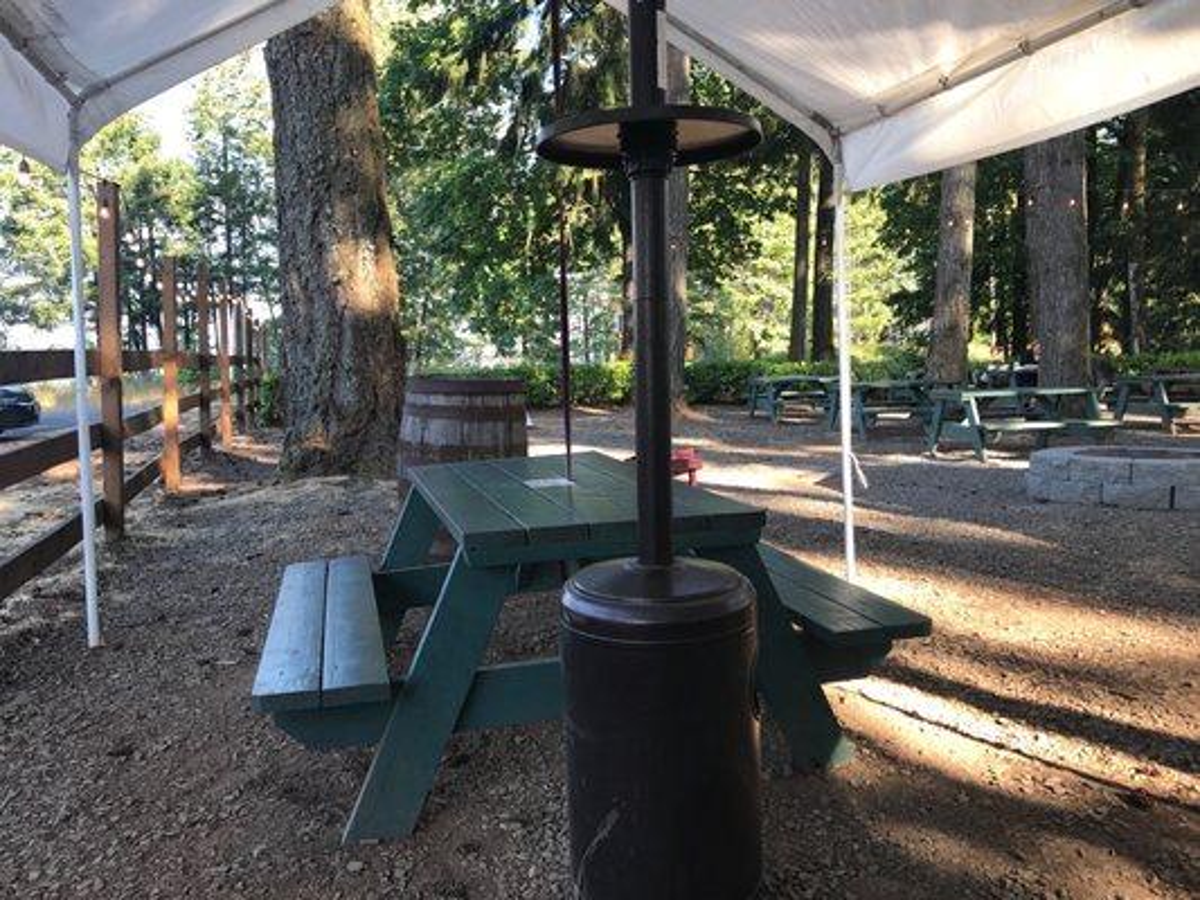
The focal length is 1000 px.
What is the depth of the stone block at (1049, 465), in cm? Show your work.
Opposite edges: (1028, 463), (1069, 463)
Actual size ≈ 32.1 cm
Size in the image = 1069 - 1028 = 41 px
Depth = focal length * actual size / size in the image = 1000 * 32.1 / 41 = 782.9 cm
